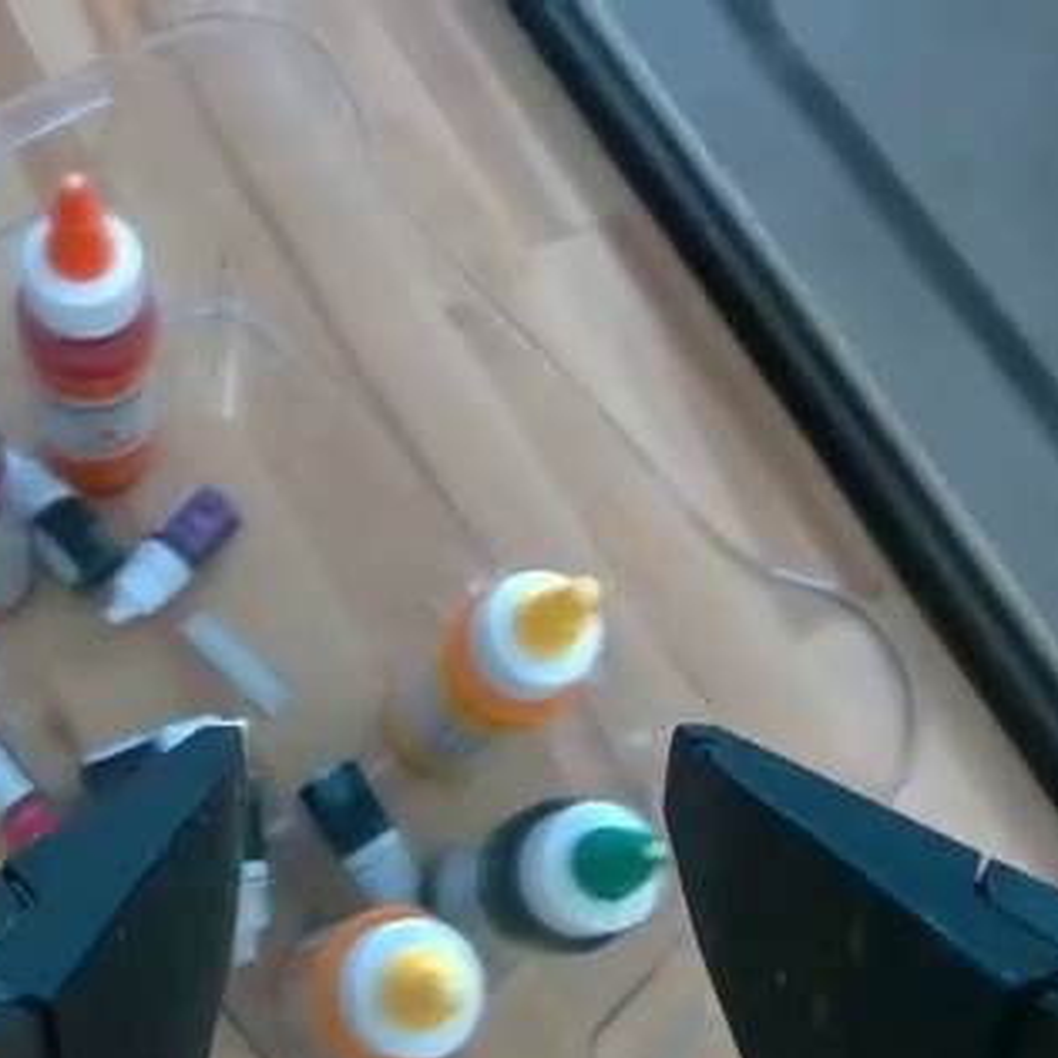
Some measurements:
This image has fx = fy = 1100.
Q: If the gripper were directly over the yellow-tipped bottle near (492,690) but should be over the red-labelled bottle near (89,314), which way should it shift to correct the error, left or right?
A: left
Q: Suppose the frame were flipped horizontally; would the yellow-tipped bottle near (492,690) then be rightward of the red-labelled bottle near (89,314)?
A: no
